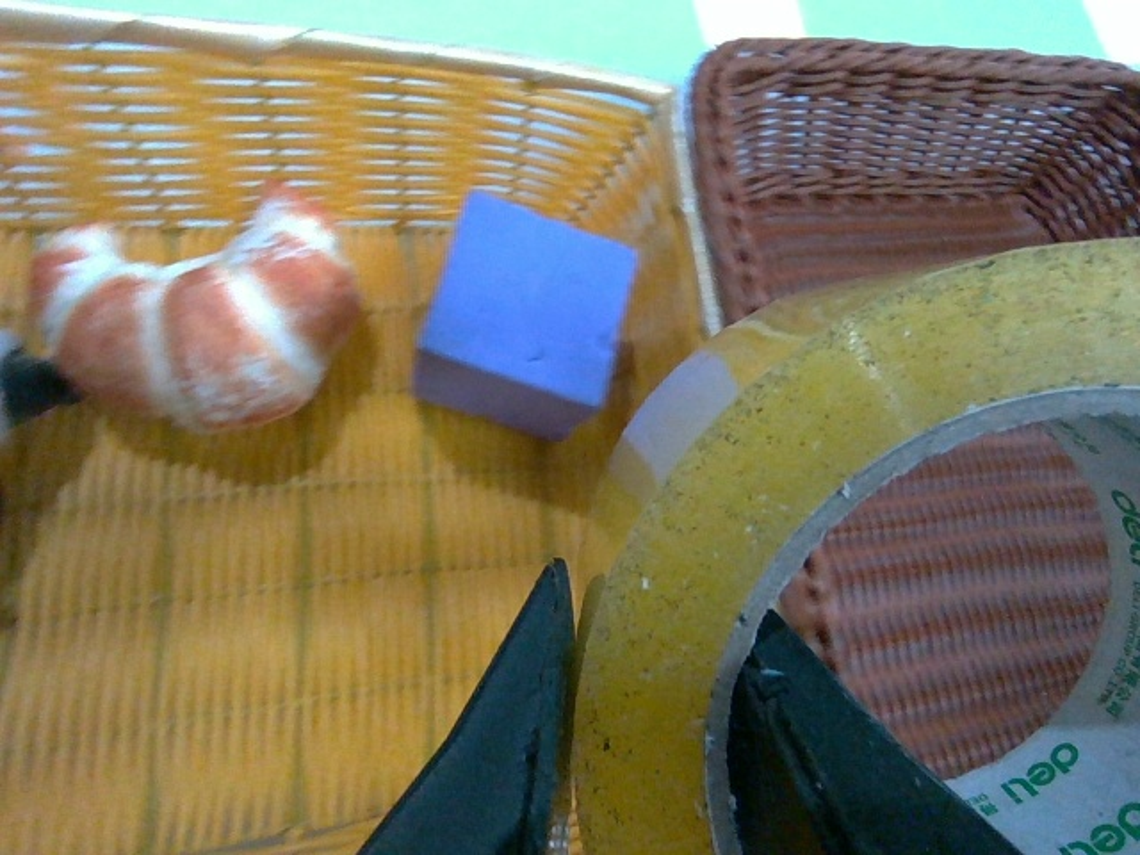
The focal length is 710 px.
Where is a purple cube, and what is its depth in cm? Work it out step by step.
Pixel: (526, 310)
Opposite edges: (495, 420), (561, 220)
Size in the image = √((561 - 495)² + (420 - 220)²) = 211 px
Physical size ≈ 7.3 cm
Distance from the camera = focal length × physical size / size in the image = 710 × 7.3 / 211 = 24.6 cm
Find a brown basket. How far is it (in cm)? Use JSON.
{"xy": [889, 125], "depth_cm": 31.9}
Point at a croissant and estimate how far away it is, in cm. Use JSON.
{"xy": [187, 328], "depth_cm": 21.0}
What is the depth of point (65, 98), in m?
0.22
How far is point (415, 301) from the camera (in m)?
0.28
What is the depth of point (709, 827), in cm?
8.0
